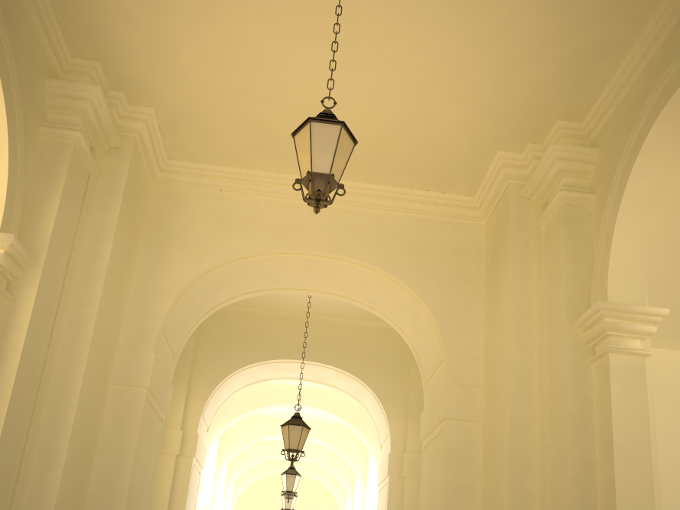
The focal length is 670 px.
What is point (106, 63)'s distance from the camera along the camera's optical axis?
24.8 feet

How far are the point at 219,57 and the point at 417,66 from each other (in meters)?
2.04

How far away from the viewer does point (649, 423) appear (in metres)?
6.27

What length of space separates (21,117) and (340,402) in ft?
41.9

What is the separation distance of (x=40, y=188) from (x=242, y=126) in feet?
8.11

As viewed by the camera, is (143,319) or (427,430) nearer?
(143,319)

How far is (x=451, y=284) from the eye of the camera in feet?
28.8

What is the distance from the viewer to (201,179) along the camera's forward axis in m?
9.02

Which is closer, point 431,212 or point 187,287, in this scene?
point 187,287

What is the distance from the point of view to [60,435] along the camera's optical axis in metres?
6.50

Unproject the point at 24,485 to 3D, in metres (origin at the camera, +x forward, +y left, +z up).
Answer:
(6.19, 3.04, -2.20)

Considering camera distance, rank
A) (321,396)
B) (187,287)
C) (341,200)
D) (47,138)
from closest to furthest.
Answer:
(47,138) → (187,287) → (341,200) → (321,396)

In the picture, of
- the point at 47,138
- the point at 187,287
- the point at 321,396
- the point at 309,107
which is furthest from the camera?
the point at 321,396

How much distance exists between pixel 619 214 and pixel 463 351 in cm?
269

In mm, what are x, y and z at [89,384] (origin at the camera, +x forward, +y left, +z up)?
(6994, 2668, -1363)

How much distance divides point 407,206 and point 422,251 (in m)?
0.64

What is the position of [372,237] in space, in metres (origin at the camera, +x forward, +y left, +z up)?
(8.98, -0.43, 0.22)

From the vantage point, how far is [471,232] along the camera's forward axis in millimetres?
9139

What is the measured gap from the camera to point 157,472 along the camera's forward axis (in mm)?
11495

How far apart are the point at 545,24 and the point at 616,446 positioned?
3918 mm

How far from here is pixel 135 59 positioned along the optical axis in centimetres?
747

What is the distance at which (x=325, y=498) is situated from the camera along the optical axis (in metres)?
32.5

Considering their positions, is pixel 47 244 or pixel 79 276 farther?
pixel 79 276
